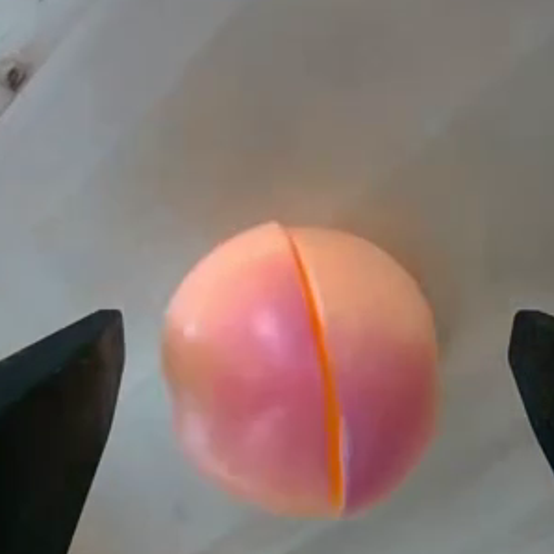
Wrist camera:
Q: How wide must the gripper open to fit around the pink-orange peach?
A. 2.0 inches
B. 1.4 inches
A: A
Q: Depth to the pink-orange peach, please.
A. 3.8 inches
B. 7.4 inches
A: A
